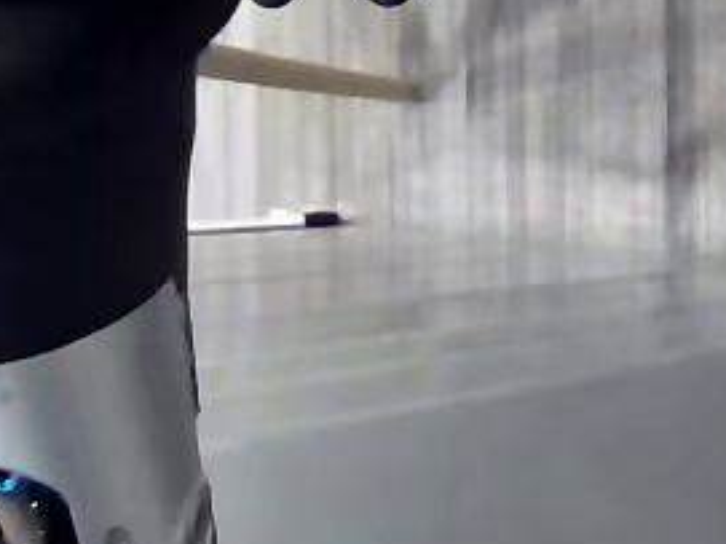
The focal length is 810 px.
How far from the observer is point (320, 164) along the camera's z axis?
905 millimetres

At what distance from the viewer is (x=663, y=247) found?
541 millimetres

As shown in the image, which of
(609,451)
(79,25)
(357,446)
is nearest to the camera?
(79,25)

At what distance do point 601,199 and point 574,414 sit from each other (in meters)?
0.366

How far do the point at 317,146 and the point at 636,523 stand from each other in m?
0.699

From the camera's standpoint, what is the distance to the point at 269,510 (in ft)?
0.637

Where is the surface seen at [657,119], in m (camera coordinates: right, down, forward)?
(0.193, -0.101, 0.535)

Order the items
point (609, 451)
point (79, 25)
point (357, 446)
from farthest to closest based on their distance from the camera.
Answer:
point (609, 451) > point (357, 446) > point (79, 25)

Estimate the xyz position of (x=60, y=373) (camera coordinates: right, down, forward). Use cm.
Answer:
(-2.0, 0.7, 5.4)

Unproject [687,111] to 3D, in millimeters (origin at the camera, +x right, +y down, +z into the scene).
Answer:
(204, -103, 517)

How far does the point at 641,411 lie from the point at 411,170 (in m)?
0.522

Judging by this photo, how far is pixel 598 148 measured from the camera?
57.8 cm

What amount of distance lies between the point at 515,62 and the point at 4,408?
0.625m

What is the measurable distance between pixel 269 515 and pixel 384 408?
1.57 inches

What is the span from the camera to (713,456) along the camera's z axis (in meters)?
0.274

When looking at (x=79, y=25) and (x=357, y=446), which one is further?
(x=357, y=446)

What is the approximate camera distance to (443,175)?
721 millimetres

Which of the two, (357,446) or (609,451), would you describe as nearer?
(357,446)

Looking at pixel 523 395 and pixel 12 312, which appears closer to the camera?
pixel 12 312

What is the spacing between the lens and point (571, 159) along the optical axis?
59.8 centimetres

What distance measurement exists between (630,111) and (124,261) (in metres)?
0.547

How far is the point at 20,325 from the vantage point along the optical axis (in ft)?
0.170

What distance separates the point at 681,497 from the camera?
0.875 feet
